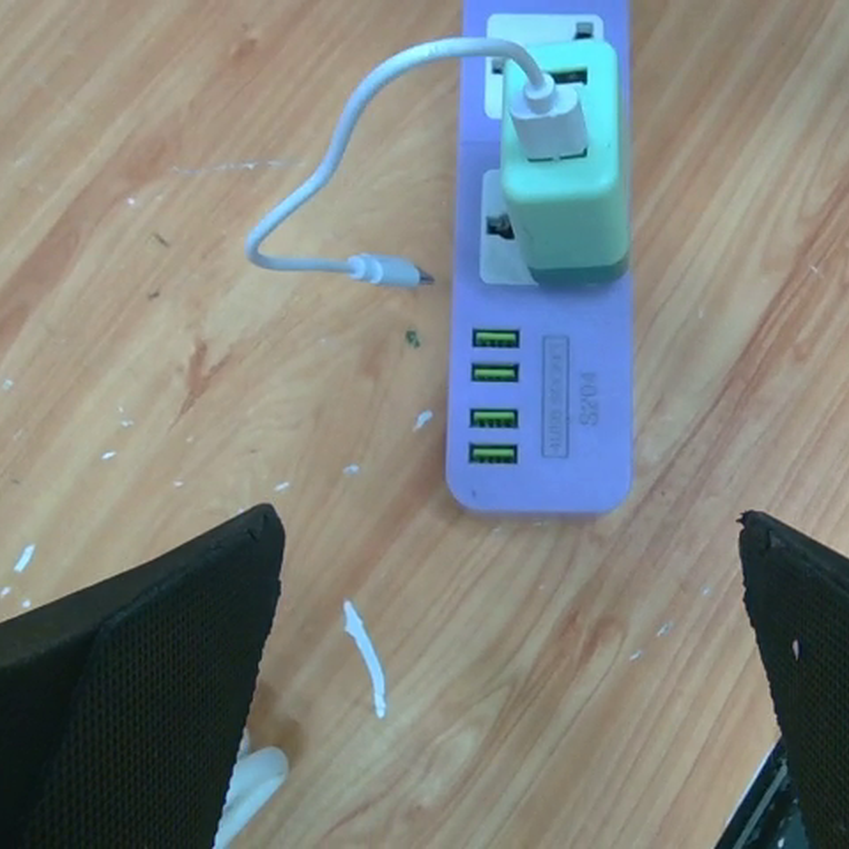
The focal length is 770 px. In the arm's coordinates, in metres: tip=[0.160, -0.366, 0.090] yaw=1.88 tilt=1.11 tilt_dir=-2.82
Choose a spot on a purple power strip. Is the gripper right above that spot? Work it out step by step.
Purple power strip: pixel (568, 476)
Where the gripper would land: (514, 556)
Gap right in the image ~ 0.014 m
Gap up in the image ~ 0.019 m
Image right, in the arm's axes = (cos(yaw), sin(yaw)) = (cos(1.88), sin(1.88)) = (-0.304, 0.953)
Image up, in the arm's axes = (-sin(yaw), cos(yaw)) = (-0.953, -0.304)
Move = gap right * image right + gap up * image up = 0.014 * (-0.304, 0.953) + 0.019 * (-0.953, -0.304) = (-0.022, 0.008) m
Target = tip + move = (0.160, -0.366) + (-0.022, 0.008) = (0.138, -0.358) m
Length of the move = sqrt((-0.022)**2 + 0.008**2) = 0.023 m
Lined up (within 0.02 m)? 0.023 >= 0.02, so no
